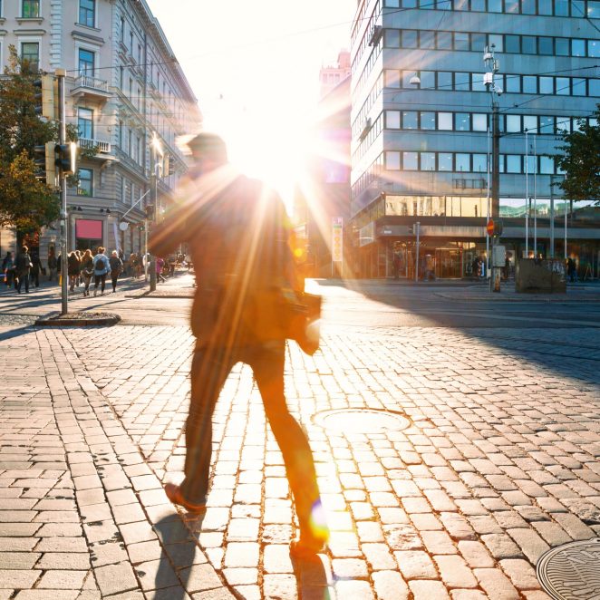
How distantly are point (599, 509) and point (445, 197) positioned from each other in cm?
4317

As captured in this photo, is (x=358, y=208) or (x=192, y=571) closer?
(x=192, y=571)

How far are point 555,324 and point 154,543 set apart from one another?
12.2m

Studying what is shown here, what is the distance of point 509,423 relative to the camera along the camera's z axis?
17.2ft

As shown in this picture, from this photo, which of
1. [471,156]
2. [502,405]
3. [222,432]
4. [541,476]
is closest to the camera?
[541,476]

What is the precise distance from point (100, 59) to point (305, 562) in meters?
46.7

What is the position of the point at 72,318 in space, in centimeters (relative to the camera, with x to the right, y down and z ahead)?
(-423, 35, 1277)

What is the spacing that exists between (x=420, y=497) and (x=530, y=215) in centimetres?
4609

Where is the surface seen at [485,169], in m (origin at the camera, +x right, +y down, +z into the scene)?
(12.23, -8.64, 45.25)

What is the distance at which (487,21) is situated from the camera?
147 ft

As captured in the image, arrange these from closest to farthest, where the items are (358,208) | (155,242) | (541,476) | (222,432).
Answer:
1. (155,242)
2. (541,476)
3. (222,432)
4. (358,208)

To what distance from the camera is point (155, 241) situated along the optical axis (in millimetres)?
3219

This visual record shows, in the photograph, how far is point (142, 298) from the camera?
2184 centimetres

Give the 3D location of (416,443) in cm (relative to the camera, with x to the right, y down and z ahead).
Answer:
(80, 98, 468)

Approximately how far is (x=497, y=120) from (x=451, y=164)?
1977cm

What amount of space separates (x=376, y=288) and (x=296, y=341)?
28.9 m

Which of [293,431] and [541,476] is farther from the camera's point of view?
[541,476]

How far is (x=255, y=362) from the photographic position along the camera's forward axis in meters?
3.12

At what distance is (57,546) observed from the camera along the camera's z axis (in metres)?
2.95

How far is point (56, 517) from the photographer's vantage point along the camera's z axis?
3.26 meters

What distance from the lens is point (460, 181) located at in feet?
148

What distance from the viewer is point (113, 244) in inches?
1804

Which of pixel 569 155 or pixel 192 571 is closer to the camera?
pixel 192 571
